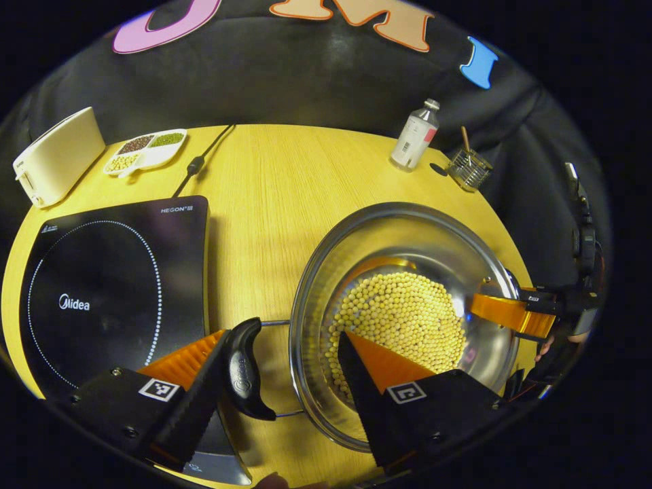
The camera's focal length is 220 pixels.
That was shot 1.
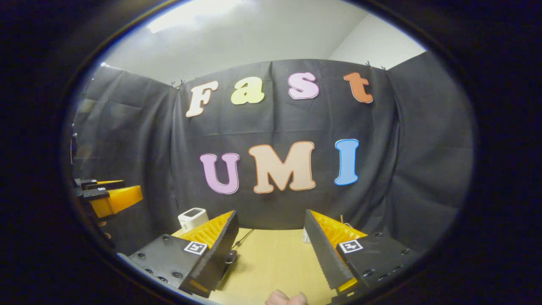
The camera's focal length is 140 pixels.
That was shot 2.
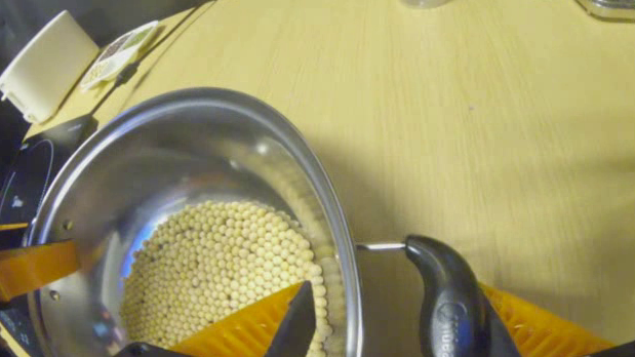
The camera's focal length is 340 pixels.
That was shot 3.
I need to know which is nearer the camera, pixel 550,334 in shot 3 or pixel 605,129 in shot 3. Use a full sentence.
Looking at pixel 550,334 in shot 3 and pixel 605,129 in shot 3, the camera sits closer to pixel 550,334 in shot 3.
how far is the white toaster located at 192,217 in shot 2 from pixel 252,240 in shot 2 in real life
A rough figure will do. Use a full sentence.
The distance from pixel 252,240 in shot 2 to the white toaster located at 192,217 in shot 2 is 16 inches.
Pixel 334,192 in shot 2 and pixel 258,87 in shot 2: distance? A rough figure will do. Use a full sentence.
As the crow flies, pixel 334,192 in shot 2 to pixel 258,87 in shot 2 is 35 inches.
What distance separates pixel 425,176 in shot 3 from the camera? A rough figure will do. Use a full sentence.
The distance between the camera and pixel 425,176 in shot 3 comes out to 8 inches.
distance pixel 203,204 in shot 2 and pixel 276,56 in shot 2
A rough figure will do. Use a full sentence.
A string stretched from pixel 203,204 in shot 2 to pixel 276,56 in shot 2 would measure 59 inches.
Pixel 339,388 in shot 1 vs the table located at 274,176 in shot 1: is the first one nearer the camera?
yep
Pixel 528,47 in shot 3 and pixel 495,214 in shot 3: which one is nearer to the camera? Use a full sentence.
Between pixel 495,214 in shot 3 and pixel 528,47 in shot 3, the nearer to the camera turns out to be pixel 495,214 in shot 3.
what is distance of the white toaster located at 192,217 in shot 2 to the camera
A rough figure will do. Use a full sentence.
The distance from the camera to the white toaster located at 192,217 in shot 2 is 26 inches.
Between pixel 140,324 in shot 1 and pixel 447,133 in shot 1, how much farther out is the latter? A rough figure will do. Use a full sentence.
The distance from the camera to pixel 447,133 in shot 1 exceeds that to pixel 140,324 in shot 1 by 15 inches.
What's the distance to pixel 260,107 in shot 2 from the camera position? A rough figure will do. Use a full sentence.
Pixel 260,107 in shot 2 lies at roughly 31 inches from the camera.
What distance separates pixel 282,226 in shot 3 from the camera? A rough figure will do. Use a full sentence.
Pixel 282,226 in shot 3 sits 8 inches from the camera.
